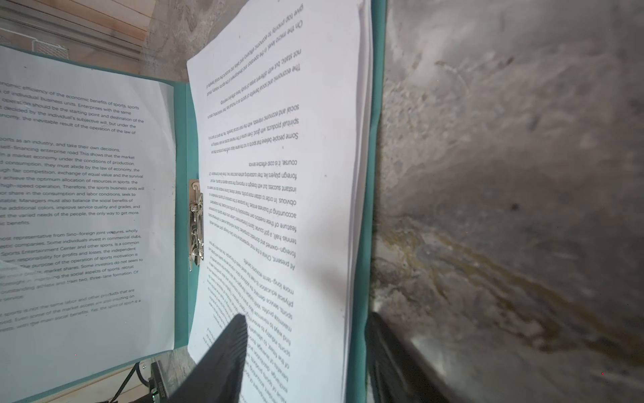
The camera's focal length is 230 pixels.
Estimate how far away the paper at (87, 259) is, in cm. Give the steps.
Actual span ≈ 28.6 cm
Edge pixels: (87, 68), (87, 375)
Span in the image = 375 - 68 = 307 px
Depth = focal length × actual span / span in the image = 230 × 28.6 / 307 = 21.4 cm
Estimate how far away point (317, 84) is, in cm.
11.1
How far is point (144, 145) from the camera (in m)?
0.244
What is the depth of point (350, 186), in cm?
10.0
